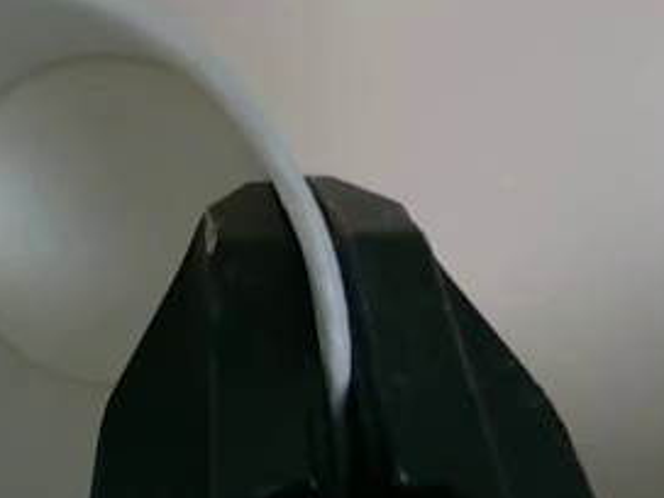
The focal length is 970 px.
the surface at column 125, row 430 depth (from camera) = 6.3 cm.
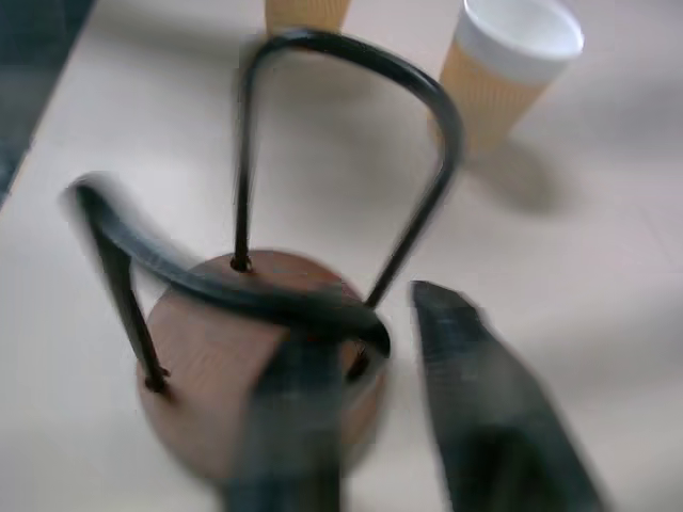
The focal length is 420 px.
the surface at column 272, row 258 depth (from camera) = 20.7 cm.
